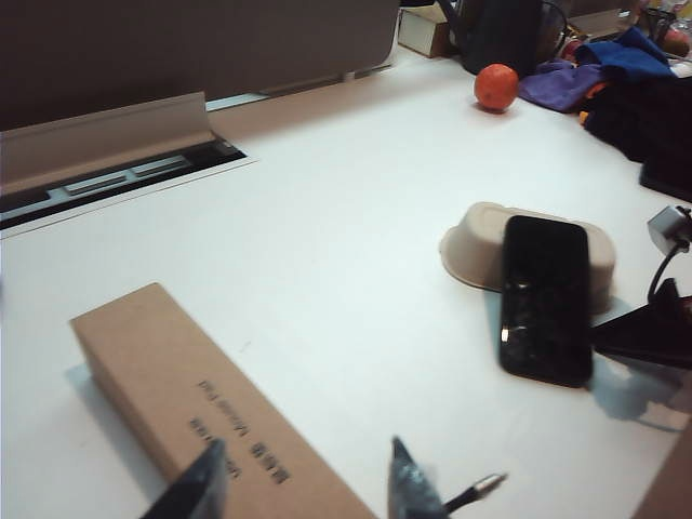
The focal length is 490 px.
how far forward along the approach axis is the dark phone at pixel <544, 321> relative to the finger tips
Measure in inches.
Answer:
It's 11.9 inches.
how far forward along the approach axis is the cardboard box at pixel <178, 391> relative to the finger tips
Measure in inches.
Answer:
It's 6.5 inches.
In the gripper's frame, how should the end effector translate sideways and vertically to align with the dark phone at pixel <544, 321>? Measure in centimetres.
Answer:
Aligning the claw with the dark phone at pixel <544, 321> in the gripper's frame takes 17.9 centimetres to the right and 18.7 centimetres down.
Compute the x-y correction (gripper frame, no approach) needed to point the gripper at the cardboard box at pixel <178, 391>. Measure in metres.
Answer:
Shift 0.103 metres to the left and 0.144 metres down.
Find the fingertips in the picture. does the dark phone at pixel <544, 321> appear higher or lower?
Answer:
The dark phone at pixel <544, 321> is higher in the picture.
